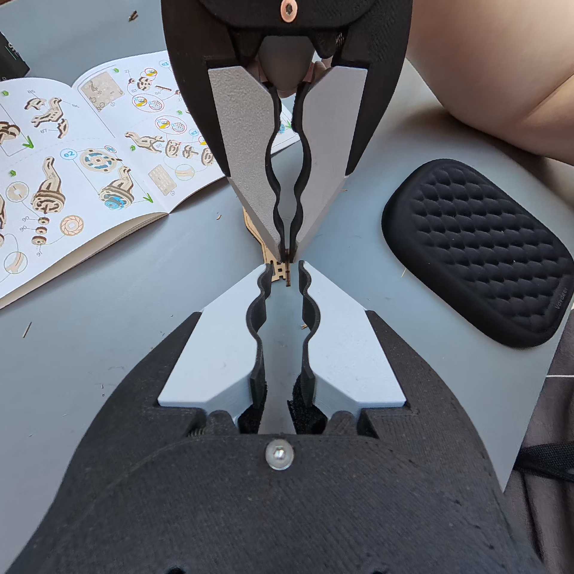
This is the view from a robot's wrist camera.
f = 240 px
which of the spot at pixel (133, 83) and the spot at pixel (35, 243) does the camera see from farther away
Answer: spot at pixel (133, 83)
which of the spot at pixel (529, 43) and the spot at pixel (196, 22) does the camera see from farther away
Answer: spot at pixel (529, 43)
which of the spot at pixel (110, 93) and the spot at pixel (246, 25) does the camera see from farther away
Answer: spot at pixel (110, 93)
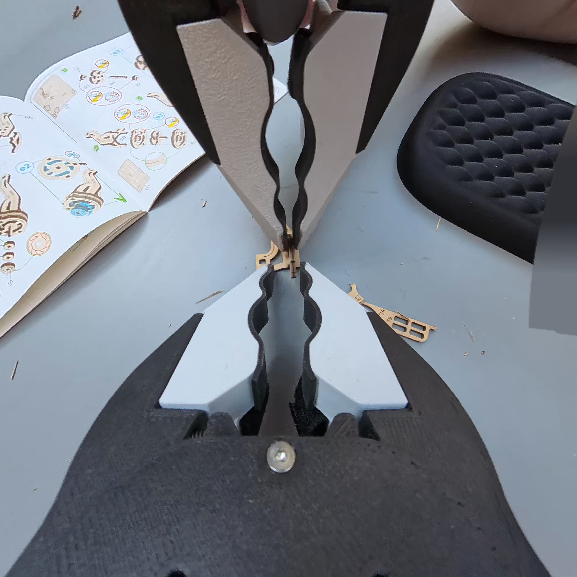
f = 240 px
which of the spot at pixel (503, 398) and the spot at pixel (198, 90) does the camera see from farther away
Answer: spot at pixel (503, 398)
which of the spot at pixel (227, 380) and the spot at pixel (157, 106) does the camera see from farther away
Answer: spot at pixel (157, 106)
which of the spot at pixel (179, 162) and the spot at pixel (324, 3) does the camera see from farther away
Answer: spot at pixel (179, 162)
